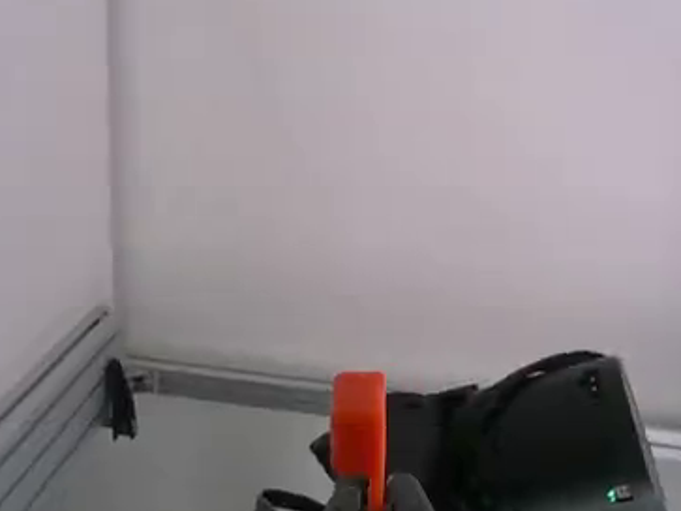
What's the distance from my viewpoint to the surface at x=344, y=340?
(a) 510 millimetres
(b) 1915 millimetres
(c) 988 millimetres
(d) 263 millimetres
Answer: (c) 988 millimetres
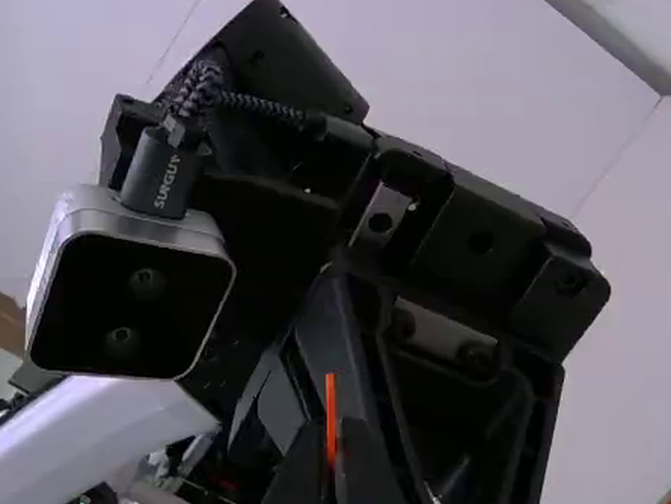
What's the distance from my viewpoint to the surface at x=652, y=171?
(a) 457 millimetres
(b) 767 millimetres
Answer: (b) 767 millimetres
